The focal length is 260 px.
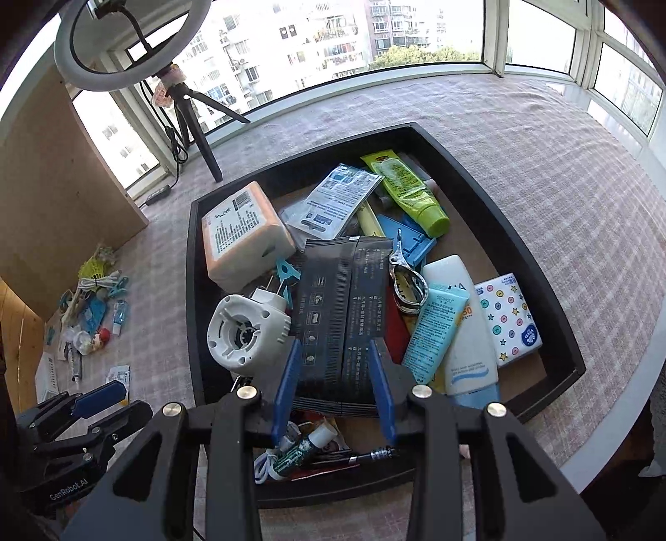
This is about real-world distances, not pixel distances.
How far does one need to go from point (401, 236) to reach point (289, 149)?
0.257 metres

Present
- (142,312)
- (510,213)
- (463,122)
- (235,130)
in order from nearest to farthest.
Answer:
(510,213) < (142,312) < (463,122) < (235,130)

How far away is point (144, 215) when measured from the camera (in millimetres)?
377

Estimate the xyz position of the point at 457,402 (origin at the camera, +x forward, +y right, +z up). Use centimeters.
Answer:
(16.3, 9.4, -9.6)

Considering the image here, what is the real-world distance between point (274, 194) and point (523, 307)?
31.3 cm

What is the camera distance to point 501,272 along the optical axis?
217mm

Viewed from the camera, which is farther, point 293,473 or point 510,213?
point 510,213

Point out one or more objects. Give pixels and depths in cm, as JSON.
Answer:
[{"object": "green lip balm stick", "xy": [302, 450], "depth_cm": 16.6}, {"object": "black pen", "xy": [366, 456], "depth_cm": 16.3}, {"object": "black packet", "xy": [341, 316], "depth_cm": 17.8}, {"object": "orange tissue pack", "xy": [242, 233], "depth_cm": 22.6}, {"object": "black tray", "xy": [194, 333], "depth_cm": 20.6}, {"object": "dotted tissue pack", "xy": [510, 318], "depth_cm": 17.6}]

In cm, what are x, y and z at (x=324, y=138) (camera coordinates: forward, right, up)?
(37.7, -1.6, 22.7)

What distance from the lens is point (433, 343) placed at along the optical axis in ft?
0.584

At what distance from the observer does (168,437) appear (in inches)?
1.99

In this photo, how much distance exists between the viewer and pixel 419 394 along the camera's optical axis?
7.8 cm

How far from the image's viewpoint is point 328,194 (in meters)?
0.262

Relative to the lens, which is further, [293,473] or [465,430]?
[293,473]

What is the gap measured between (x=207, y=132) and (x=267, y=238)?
413 millimetres

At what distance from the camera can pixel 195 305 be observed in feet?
0.721

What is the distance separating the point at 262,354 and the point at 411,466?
13.1 centimetres

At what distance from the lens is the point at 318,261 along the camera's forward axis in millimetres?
210
